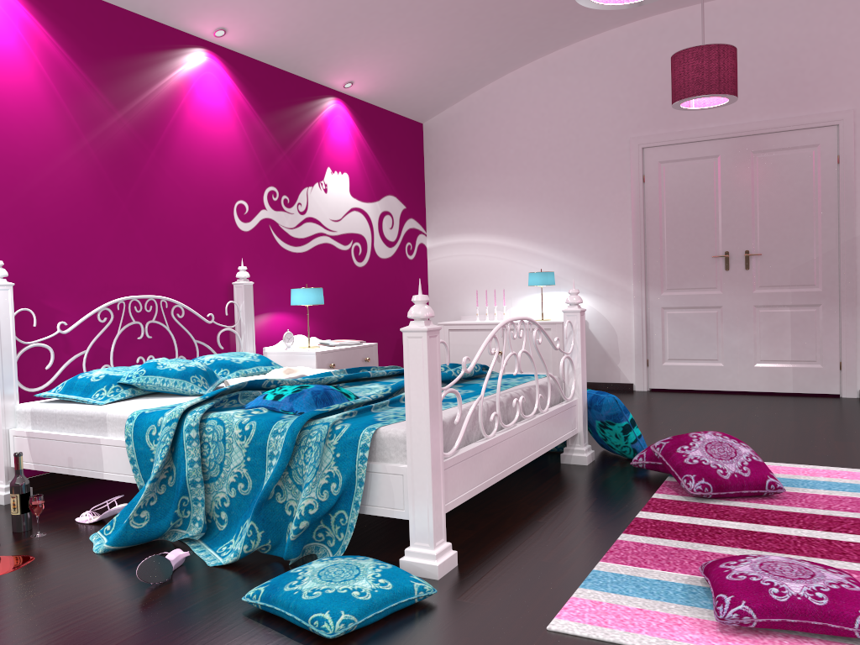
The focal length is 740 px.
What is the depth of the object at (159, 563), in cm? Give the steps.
Edges: (135, 571), (189, 555)
Actual size ≈ 18.1 cm
Apparent size = √((189 − 135)² + (571 − 555)²) = 56 px
Depth = focal length × actual size ÷ apparent size = 740 × 18.1 ÷ 56 = 239.2 cm
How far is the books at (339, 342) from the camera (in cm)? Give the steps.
Edges: (318, 343), (365, 341)
Actual size ≈ 33.3 cm
Apparent size = √((365 − 318)² + (343 − 341)²) = 47 px
Depth = focal length × actual size ÷ apparent size = 740 × 33.3 ÷ 47 = 524.3 cm
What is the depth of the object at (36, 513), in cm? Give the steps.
Edges: (36, 493), (37, 538)
Actual size ≈ 17.0 cm
Apparent size = √((37 − 36)² + (538 − 493)²) = 45 px
Depth = focal length × actual size ÷ apparent size = 740 × 17.0 ÷ 45 = 279.6 cm
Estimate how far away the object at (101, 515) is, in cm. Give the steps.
Edges: (75, 519), (123, 496)
Actual size ≈ 21.5 cm
Apparent size = √((123 − 75)² + (519 − 496)²) = 53 px
Depth = focal length × actual size ÷ apparent size = 740 × 21.5 ÷ 53 = 300.2 cm
